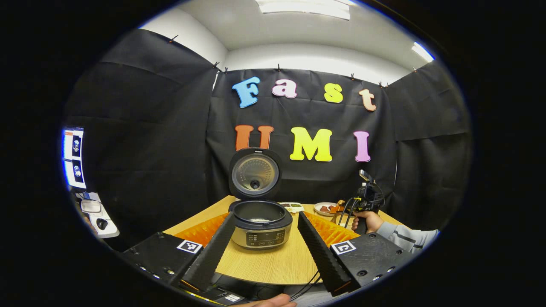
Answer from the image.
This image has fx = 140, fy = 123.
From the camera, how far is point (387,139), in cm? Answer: I'd estimate 94.4 cm.
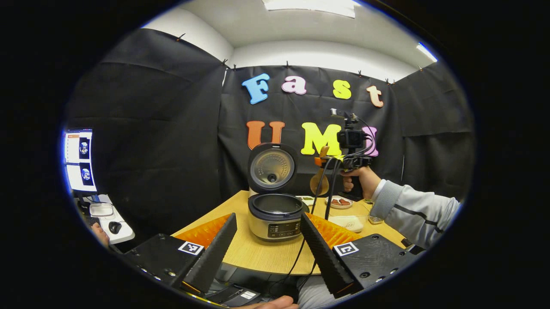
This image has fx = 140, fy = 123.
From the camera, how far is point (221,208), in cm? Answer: I'd estimate 66.0 cm.
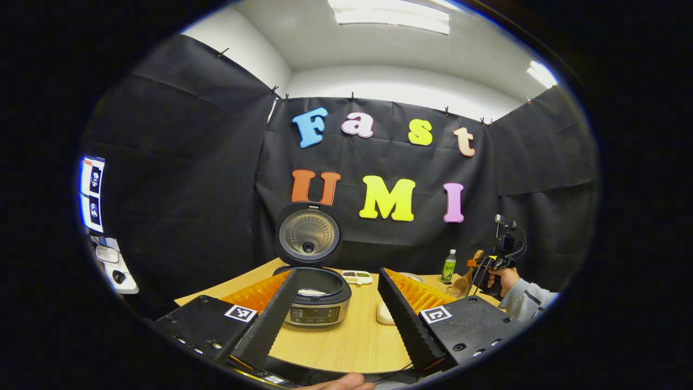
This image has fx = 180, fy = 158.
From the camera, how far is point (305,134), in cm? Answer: I'd estimate 112.1 cm.
